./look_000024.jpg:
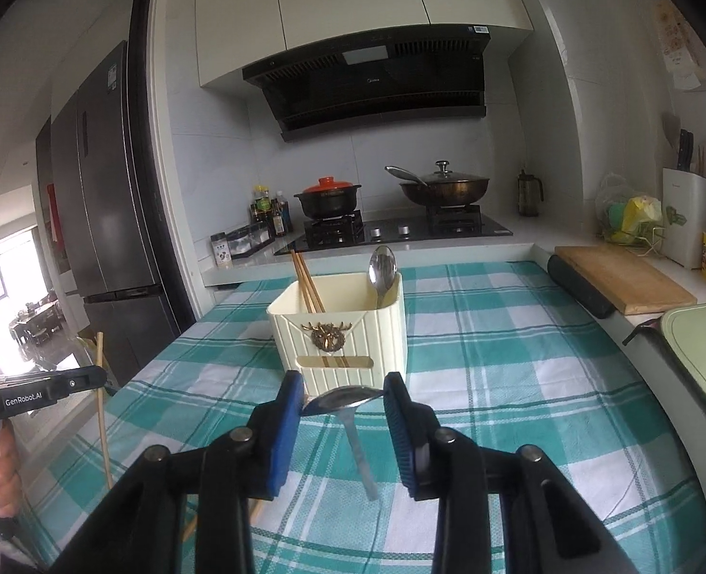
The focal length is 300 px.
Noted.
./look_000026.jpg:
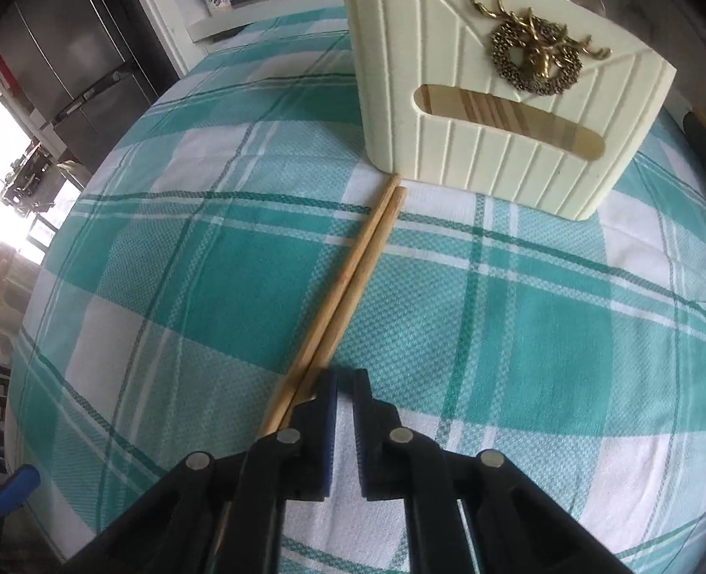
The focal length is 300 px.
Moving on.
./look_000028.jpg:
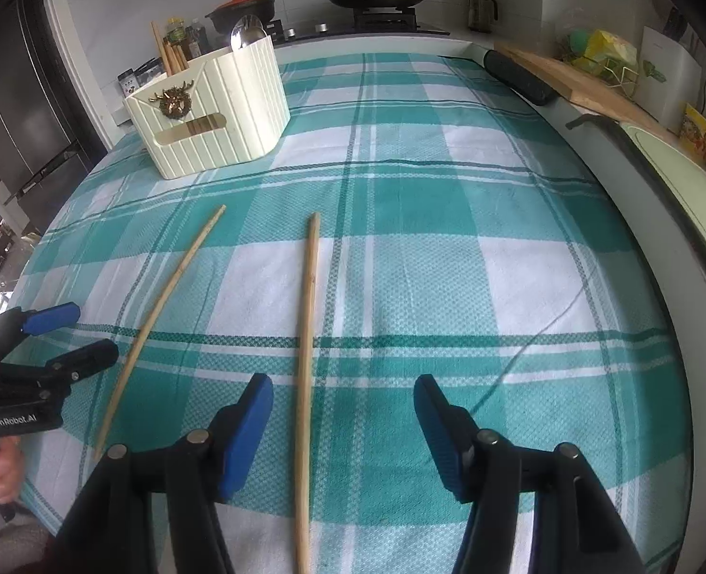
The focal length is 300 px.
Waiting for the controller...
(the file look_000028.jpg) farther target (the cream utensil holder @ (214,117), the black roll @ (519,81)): The black roll.
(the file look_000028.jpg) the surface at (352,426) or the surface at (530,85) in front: The surface at (352,426).
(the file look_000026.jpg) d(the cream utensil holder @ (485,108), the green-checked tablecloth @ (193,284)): 18 cm.
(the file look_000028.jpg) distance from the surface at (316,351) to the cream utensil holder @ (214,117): 25 cm.
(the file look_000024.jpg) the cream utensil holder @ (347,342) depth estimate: 33 cm.
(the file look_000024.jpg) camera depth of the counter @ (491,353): 39 cm.
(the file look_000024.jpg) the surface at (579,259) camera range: 47 cm.
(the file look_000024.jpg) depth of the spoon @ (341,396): 11 cm.
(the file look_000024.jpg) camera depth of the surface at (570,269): 47 cm.
